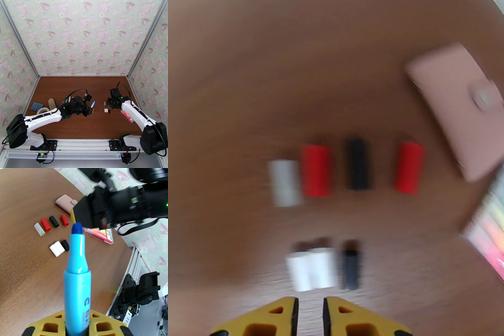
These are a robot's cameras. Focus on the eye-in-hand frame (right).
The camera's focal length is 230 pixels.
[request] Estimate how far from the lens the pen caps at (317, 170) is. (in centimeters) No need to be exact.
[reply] 18 centimeters
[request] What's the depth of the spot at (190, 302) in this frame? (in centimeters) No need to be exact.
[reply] 19 centimeters
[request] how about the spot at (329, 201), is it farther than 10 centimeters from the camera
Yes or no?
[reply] yes
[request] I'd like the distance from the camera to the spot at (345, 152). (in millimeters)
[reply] 188 millimeters
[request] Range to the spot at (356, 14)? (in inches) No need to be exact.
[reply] 8 inches
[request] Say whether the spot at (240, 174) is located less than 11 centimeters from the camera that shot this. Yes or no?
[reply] no
